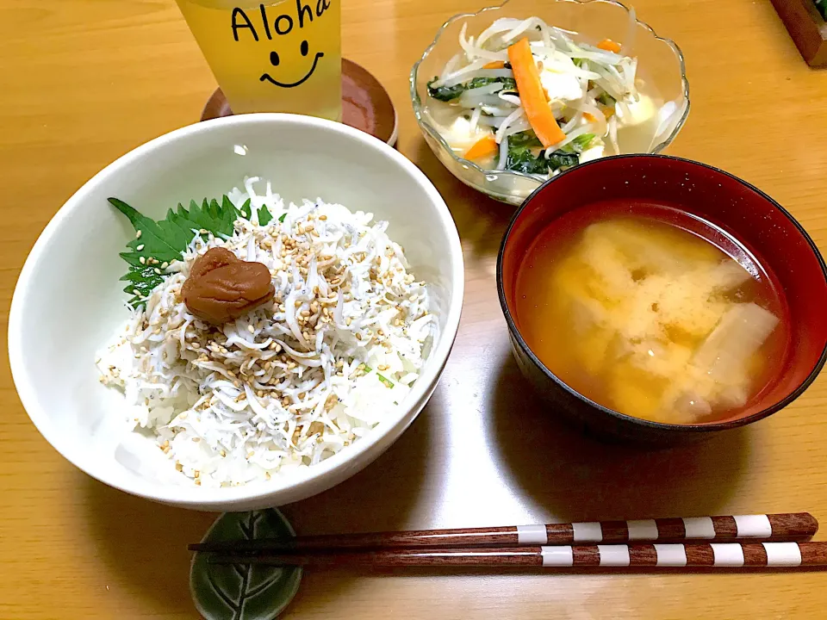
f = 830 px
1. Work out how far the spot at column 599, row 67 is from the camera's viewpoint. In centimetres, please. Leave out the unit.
35.3
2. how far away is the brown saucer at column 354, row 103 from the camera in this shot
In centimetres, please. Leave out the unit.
36.5
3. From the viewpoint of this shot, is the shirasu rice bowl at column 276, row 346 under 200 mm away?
nope
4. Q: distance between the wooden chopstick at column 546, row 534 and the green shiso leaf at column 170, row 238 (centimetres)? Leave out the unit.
16.3
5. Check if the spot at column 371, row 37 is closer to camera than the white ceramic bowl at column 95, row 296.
nope
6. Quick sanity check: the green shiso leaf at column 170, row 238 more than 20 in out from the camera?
nope
